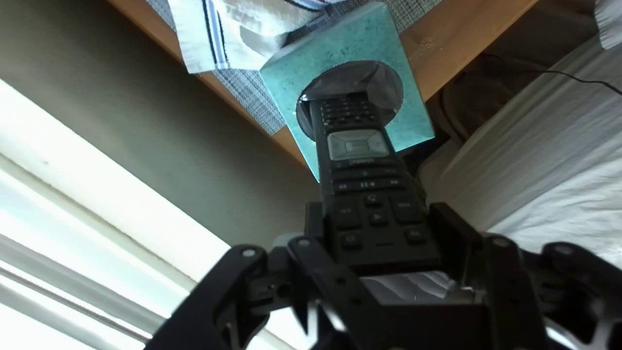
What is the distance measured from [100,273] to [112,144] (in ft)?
0.478

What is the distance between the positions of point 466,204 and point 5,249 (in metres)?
0.654

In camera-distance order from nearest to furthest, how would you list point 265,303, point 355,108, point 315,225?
point 265,303, point 315,225, point 355,108

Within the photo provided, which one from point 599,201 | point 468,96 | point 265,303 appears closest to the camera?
point 265,303

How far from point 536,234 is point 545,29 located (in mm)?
492

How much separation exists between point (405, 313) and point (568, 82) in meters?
0.700

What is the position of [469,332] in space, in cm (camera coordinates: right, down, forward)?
(3.7, 3.7, 8.5)

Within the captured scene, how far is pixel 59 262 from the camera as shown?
1.247 ft

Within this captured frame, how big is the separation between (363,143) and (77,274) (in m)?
0.364

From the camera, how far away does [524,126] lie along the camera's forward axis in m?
0.644

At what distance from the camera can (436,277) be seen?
13.3cm

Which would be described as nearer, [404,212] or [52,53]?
[404,212]

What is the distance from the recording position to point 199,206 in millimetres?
404

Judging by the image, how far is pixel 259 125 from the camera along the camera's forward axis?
1.443 ft

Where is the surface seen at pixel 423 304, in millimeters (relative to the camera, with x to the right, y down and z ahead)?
(29, 34, 95)

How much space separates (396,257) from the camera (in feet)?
0.437

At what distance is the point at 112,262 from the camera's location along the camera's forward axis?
0.385 meters

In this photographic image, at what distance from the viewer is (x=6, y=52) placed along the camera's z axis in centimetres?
34.4

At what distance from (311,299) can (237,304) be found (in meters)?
0.021

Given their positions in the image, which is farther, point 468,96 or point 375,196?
point 468,96

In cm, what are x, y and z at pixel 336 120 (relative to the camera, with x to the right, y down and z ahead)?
(1.5, -3.7, 22.8)

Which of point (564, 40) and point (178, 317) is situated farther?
point (564, 40)

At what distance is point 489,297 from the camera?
88 mm
